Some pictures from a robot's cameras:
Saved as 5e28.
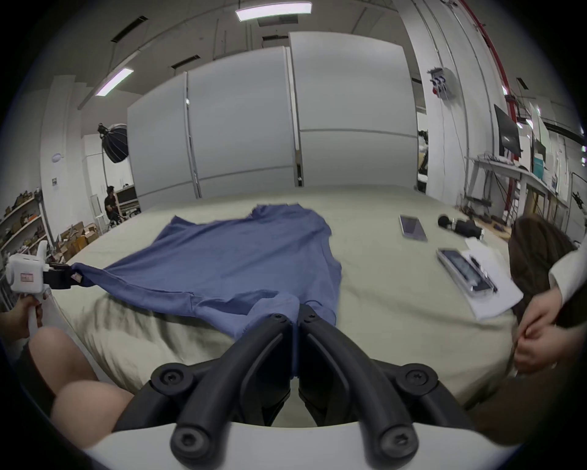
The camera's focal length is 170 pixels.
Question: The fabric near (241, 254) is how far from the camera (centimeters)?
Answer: about 37 cm

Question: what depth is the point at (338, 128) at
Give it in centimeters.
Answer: about 129 cm

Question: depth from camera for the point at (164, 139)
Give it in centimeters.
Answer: about 130 cm

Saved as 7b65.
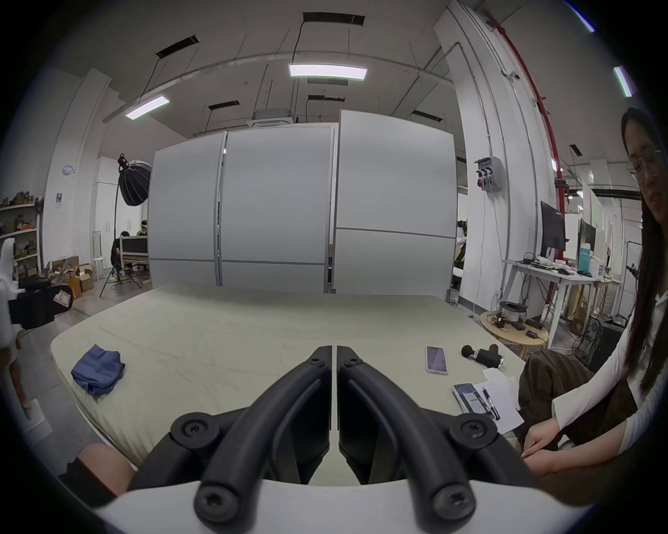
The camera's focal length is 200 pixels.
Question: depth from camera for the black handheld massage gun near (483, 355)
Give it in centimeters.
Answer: about 53 cm

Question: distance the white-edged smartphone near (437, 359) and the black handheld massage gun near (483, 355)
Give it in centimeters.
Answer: about 18 cm

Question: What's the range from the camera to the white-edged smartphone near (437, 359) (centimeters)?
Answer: about 58 cm

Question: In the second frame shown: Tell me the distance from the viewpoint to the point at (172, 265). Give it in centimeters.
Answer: about 157 cm

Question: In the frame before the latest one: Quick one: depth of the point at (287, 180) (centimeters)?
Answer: about 151 cm

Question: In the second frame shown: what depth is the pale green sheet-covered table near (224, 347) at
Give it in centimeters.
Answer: about 60 cm

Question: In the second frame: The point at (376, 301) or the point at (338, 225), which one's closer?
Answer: the point at (376, 301)

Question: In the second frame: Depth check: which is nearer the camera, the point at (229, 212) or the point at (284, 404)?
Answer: the point at (284, 404)

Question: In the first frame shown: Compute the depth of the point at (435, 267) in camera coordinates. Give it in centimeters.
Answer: about 29 cm

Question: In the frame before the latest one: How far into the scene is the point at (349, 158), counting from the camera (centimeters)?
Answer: about 140 cm

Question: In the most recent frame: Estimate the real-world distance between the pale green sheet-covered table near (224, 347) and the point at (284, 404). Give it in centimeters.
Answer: about 69 cm

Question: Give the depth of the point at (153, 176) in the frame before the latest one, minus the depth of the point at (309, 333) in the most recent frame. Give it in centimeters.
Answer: 71 cm

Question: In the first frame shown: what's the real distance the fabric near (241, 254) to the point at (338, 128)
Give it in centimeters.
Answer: about 143 cm

